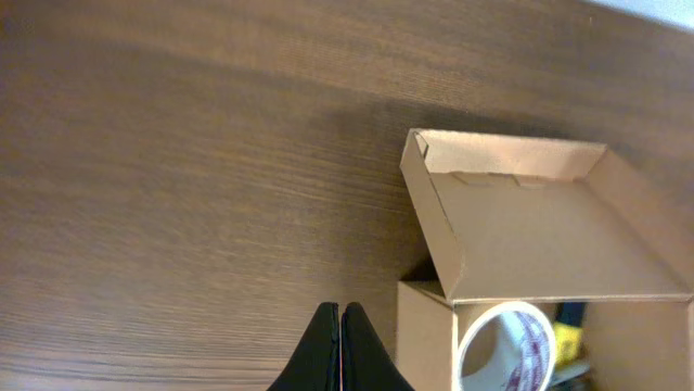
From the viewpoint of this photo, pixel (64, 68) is 27.9 cm away.
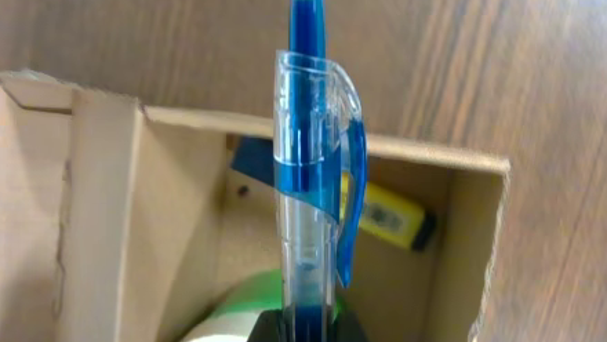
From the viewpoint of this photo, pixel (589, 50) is 22.9 cm away.
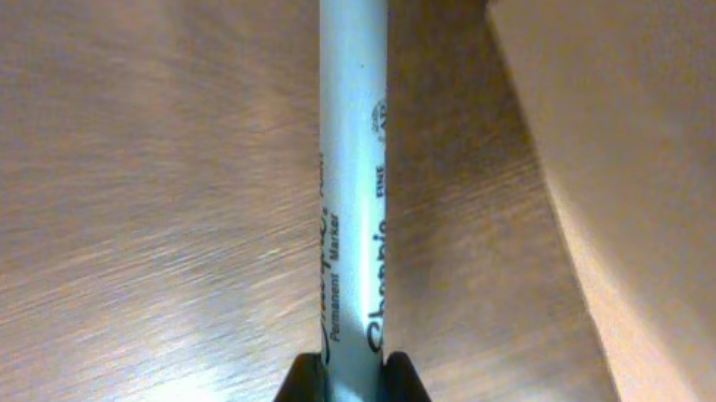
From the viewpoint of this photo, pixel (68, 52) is 12.1 cm away.
